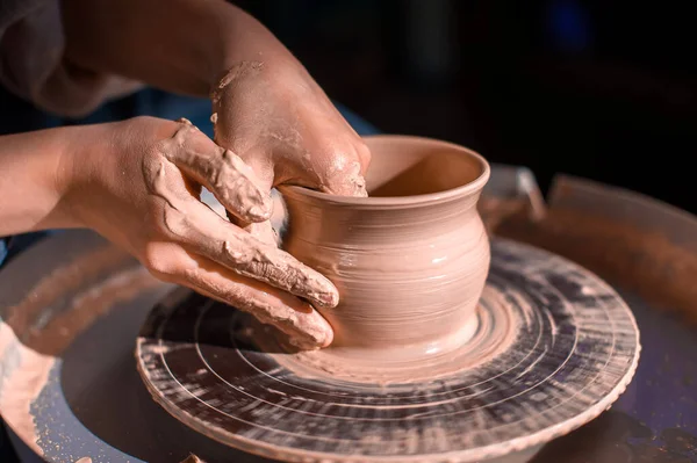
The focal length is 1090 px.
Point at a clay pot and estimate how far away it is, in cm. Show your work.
Location: (400, 247)
Edge pixels: (381, 349), (418, 138)
Apparent size = √((418 − 381)² + (349 − 138)²) = 214 px
Real size ≈ 13.7 cm
Depth = focal length × real size ÷ apparent size = 1090 × 13.7 ÷ 214 = 69.8 cm
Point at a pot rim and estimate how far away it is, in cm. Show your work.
Location: (403, 199)
Edge pixels: (285, 194), (489, 168)
Apparent size = √((489 − 285)² + (194 − 168)²) = 206 px
Real size ≈ 12.8 cm
Depth = focal length × real size ÷ apparent size = 1090 × 12.8 ÷ 206 = 67.7 cm
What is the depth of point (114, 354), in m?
0.797
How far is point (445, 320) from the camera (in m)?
0.710
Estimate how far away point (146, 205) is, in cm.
67.5
